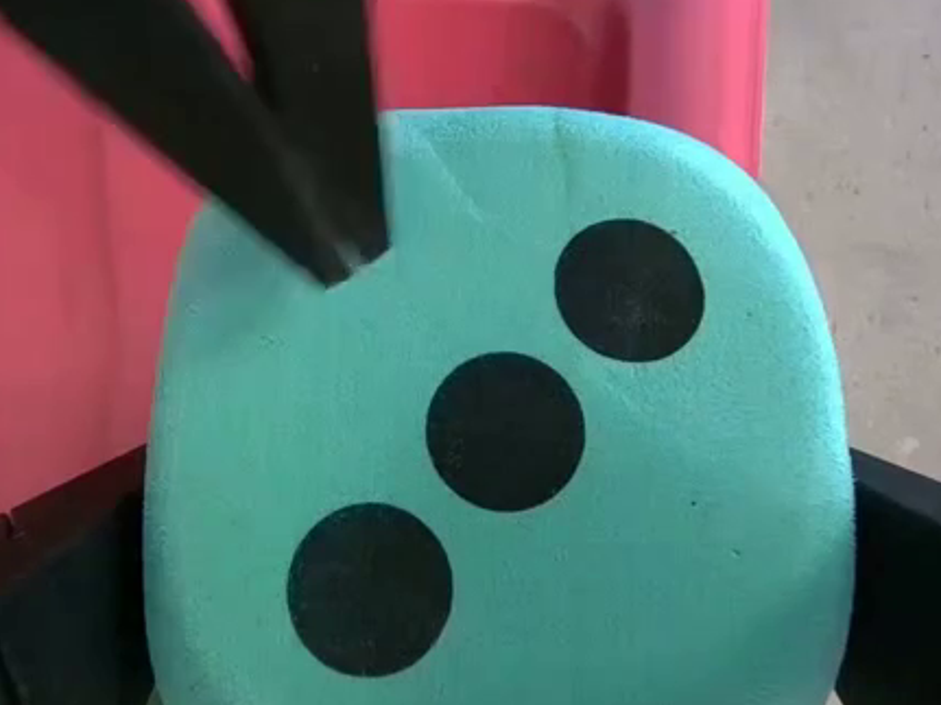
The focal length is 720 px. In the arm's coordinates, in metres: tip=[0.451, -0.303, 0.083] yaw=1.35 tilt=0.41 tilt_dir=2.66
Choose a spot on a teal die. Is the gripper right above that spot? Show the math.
Teal die: at (494, 422)
Going straight down, the gripper lands at: (494, 463)
Gap right in the image: about -0.007 m
Gap up in the image: about 0.009 m
Image right, in the arm's axes = (cos(yaw), sin(yaw)) = (cos(1.35), sin(1.35)) = (0.219, 0.976)
Image up, in the arm's axes = (-sin(yaw), cos(yaw)) = (-0.976, 0.219)
Move = gap right * image right + gap up * image up = -0.007 * (0.219, 0.976) + 0.009 * (-0.976, 0.219) = (-0.010, -0.005) m
Target = tip + move = (0.451, -0.303) + (-0.010, -0.005) = (0.441, -0.308) m
Length of the move = sqrt((-0.010)^2 + (-0.005)^2) = 0.011 m
Lined up (within 0.02 m)? 0.011 < 0.02, so yes
